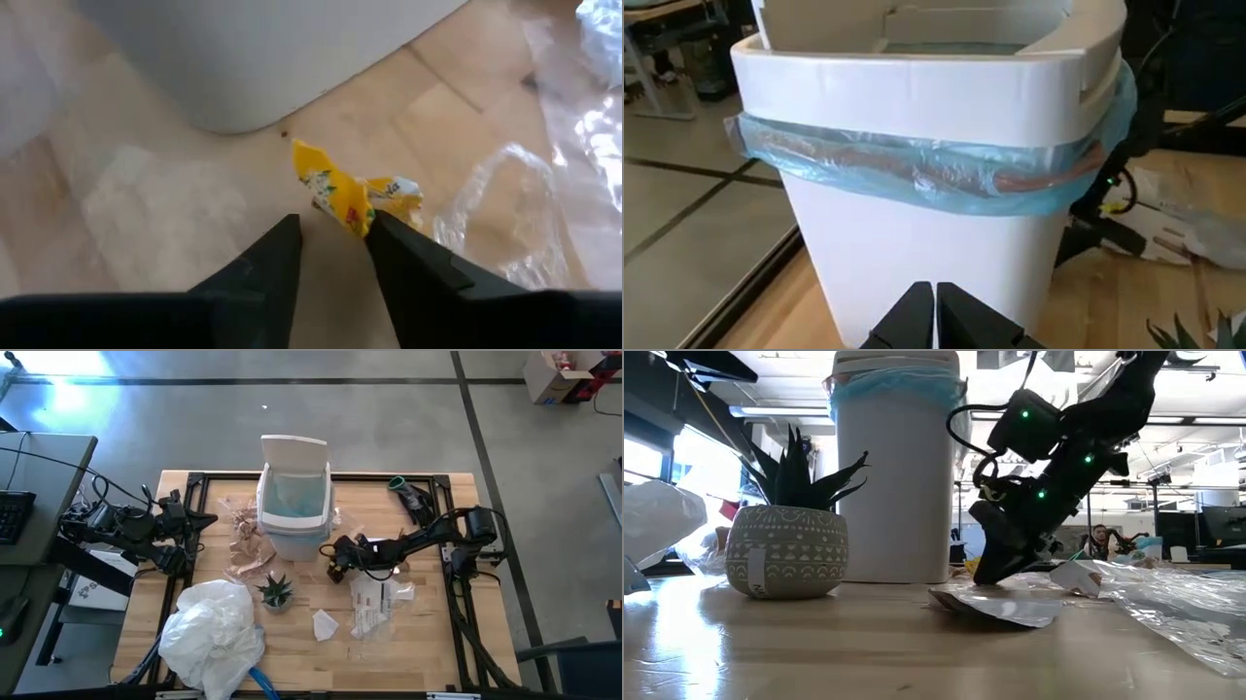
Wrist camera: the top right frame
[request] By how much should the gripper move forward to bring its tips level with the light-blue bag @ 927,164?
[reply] 107 millimetres
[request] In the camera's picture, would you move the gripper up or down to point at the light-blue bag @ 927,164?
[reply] Up
